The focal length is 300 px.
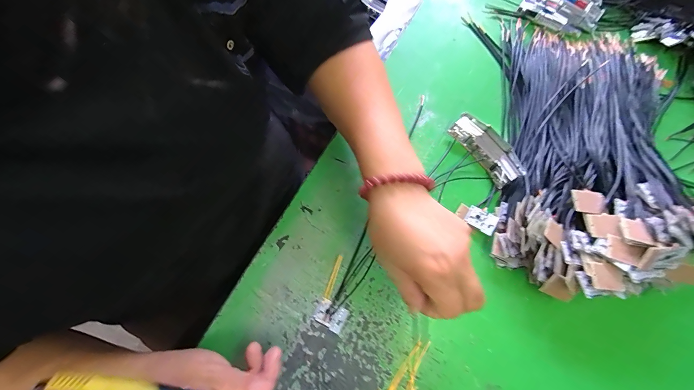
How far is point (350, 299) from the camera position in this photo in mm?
314

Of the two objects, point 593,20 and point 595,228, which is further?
point 593,20

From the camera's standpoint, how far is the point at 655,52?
1.455 ft

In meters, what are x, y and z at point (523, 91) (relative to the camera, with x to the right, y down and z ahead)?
(0.243, -0.142, 0.408)

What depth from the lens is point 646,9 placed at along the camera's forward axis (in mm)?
449

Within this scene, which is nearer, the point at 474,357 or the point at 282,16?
the point at 282,16

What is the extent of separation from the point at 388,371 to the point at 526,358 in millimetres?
146

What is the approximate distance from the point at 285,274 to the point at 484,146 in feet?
0.928

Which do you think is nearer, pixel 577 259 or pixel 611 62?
pixel 577 259

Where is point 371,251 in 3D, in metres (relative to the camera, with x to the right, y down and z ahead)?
(0.027, 0.063, 0.330)

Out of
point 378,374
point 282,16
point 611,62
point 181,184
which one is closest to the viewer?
point 282,16

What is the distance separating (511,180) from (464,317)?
0.543 feet

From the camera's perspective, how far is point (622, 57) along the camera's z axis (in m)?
0.431

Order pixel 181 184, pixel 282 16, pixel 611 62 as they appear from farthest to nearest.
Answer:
pixel 611 62, pixel 181 184, pixel 282 16

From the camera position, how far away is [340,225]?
33.9cm

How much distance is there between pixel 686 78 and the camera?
432mm

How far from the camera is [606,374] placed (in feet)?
0.997

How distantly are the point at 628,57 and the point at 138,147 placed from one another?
2.204ft

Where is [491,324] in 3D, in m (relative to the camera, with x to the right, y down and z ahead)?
(0.154, 0.137, 0.315)

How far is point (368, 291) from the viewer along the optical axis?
0.318 m

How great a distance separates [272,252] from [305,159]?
192 mm

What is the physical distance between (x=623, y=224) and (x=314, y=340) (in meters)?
0.332

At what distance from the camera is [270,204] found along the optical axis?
1.248 feet
